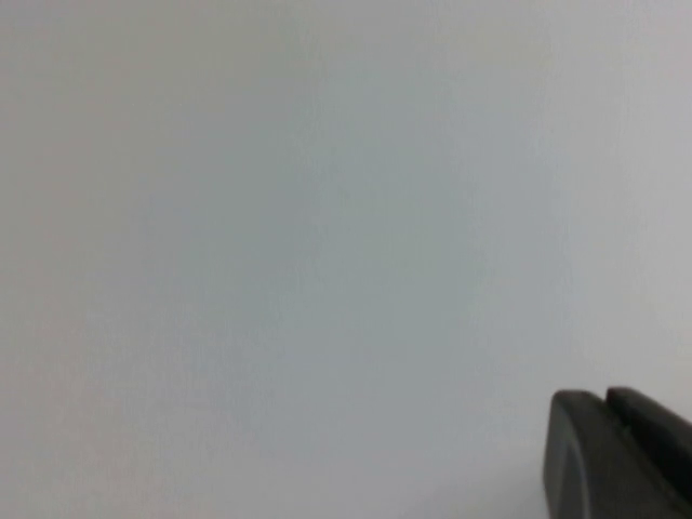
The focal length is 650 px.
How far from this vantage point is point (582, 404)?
0.345ft

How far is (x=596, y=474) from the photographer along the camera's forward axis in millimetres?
83

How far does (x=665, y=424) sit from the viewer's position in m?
0.095
